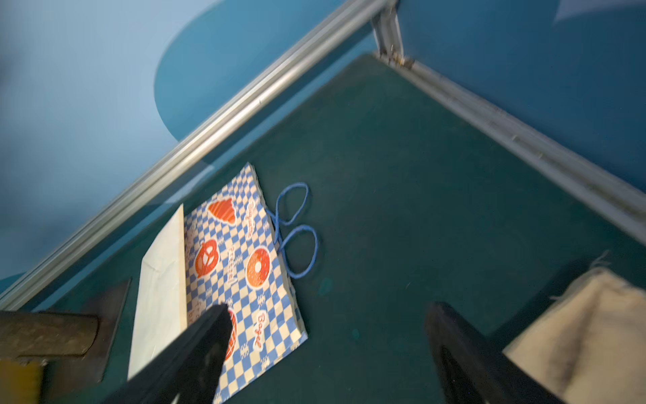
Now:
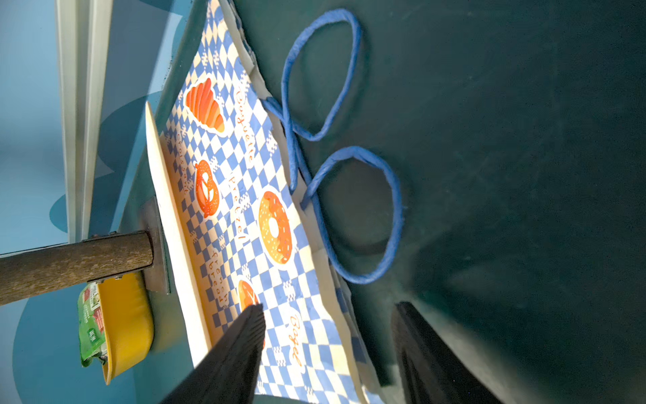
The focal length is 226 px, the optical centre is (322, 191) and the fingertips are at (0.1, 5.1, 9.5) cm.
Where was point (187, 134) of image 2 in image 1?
[202, 225]
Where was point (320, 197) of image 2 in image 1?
[285, 249]
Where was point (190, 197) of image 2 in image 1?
[189, 265]
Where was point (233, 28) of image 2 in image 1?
[255, 179]
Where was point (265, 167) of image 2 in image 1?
[259, 237]
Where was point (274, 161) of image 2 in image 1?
[265, 233]
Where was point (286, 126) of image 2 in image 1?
[276, 219]
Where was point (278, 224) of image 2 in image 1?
[261, 263]
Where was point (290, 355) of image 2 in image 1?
[253, 343]
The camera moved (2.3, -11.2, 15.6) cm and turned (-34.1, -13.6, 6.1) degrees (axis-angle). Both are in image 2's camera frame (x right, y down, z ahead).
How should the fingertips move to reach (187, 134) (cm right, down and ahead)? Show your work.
In image 1: (202, 225)
Lens distortion: small
With the camera's turn undone = (202, 225) rotated by (34.1, 13.6, -6.1) degrees = (256, 96)
Shift in x = 256 - 187 = 69 px
Pixels from centre = 256 - 322 = -66 px
Depth = (focal length · move right - pixels from centre · move ahead) / shift = (226 · 2.3 - (-66) · 15.6) / 69 = (519.8 - (-1029.6)) / 69 = 1549.4 / 69 = 22.5 cm
Right of the camera ≈ -13.5 cm
Down from the camera ≈ -5.2 cm
From the fingertips = (right, down, depth) - fingertips = (-13.5, -5.2, 22.5) - (0.1, 5.1, 9.5) = (-13.6, -10.3, 13.0) cm
Between the fingers? no
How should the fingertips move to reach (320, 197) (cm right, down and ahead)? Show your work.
In image 1: (285, 249)
Lens distortion: small, but non-square pixels can throw off triangulation
Depth ≈ 12.9 cm
Right of the camera = (x - centre x) · depth / focal length = (320 - 322) · 12.9 / 226 = -0.1 cm
Down from the camera = (y - centre y) · depth / focal length = (197 - 191) · 12.9 / 226 = 0.3 cm
From the fingertips = (right, down, depth) - fingertips = (-0.1, 0.3, 12.9) - (0.1, 5.1, 9.5) = (-0.2, -4.8, 3.4) cm
Between the fingers? no
